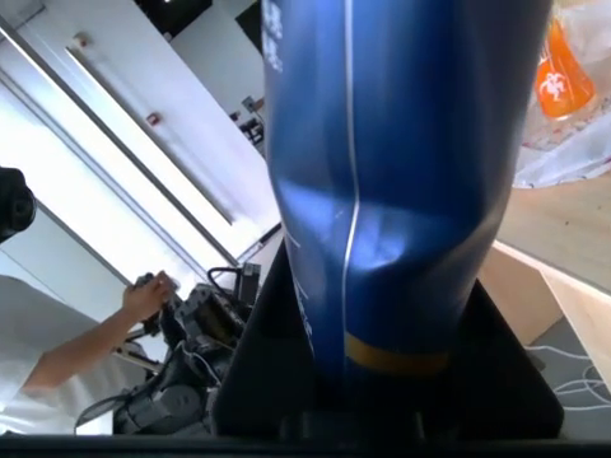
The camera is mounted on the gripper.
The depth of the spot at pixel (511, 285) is 1377 mm.
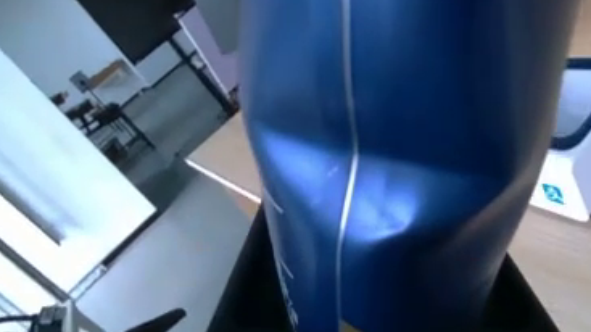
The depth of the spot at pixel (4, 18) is 4431 mm.
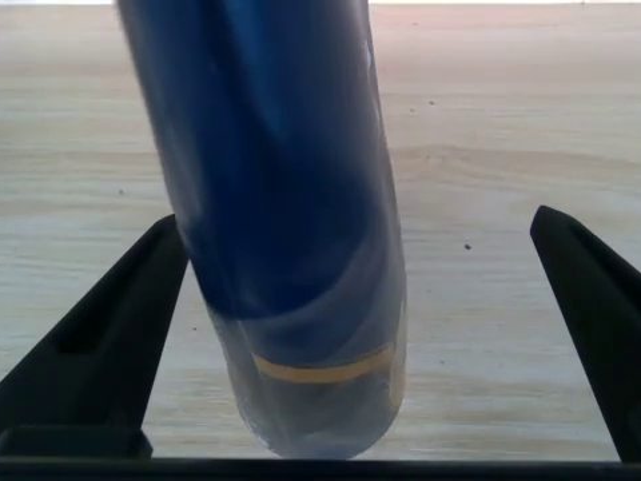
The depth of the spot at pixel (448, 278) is 208 mm.
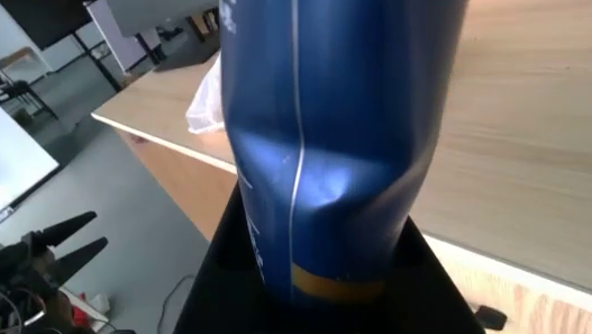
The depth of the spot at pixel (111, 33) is 1377 mm.
